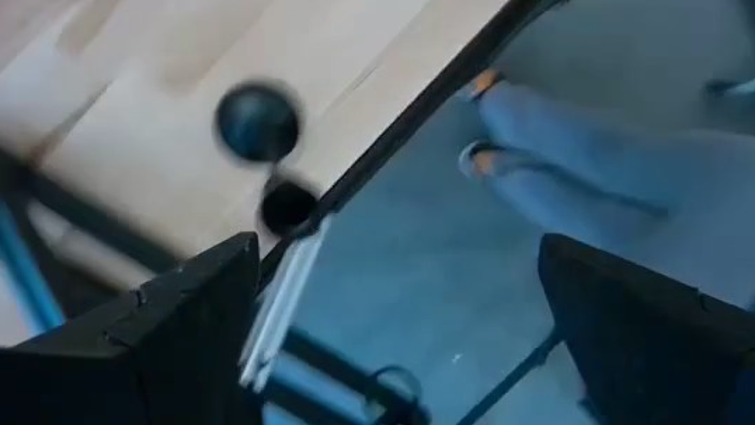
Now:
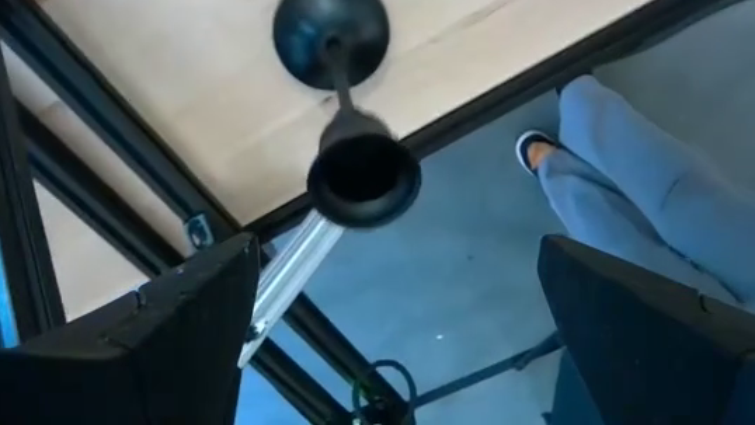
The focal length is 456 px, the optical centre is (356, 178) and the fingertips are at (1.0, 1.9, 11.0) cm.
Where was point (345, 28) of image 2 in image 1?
[265, 121]
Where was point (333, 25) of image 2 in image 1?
[256, 121]
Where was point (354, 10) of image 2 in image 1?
[267, 106]
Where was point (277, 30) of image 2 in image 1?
[221, 130]
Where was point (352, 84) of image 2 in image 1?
[282, 156]
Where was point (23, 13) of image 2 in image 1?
[31, 176]
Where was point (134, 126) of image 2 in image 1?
[129, 235]
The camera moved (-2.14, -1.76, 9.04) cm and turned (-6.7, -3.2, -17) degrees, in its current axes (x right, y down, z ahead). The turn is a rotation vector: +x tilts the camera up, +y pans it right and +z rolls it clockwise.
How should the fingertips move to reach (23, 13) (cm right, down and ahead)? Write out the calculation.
Match in image 1: (31, 176)
Lens distortion: small
Corrected for the turn = (31, 176) rotated by (6.7, 3.2, 17) degrees = (84, 34)
Shift in x = 84 - 23 = 61 px
Pixels from centre = 84 - 356 = -272 px
Depth = (focal length * move right - pixels from centre * move ahead) / shift = (456 * (-2.14) - (-272) * 9.04) / 61 = (-975.84 - (-2458.88)) / 61 = 1483.04 / 61 = 24.3 cm
Right of the camera ≈ -18.0 cm
Down from the camera ≈ -8.9 cm
From the fingertips = (right, down, depth) - fingertips = (-18.0, -8.9, 24.3) - (1.0, 1.9, 11.0) = (-19.0, -10.8, 13.3) cm
Would closing now pinch that exact spot? no
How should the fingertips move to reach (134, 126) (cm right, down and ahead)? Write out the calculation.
Match in image 1: (129, 235)
Lens distortion: small
Corrected for the turn = (129, 235) rotated by (6.7, 3.2, 17) degrees = (161, 118)
Shift in x = 161 - 134 = 27 px
Pixels from centre = 161 - 356 = -195 px
Depth = (focal length * move right - pixels from centre * move ahead) / shift = (456 * (-2.14) - (-195) * 9.04) / 27 = (-975.84 - (-1762.8)) / 27 = 786.96 / 27 = 29.1 cm
Right of the camera ≈ -14.3 cm
Down from the camera ≈ -3.3 cm
From the fingertips = (right, down, depth) - fingertips = (-14.3, -3.3, 29.1) - (1.0, 1.9, 11.0) = (-15.3, -5.2, 18.1) cm
Would closing now pinch that exact spot? no
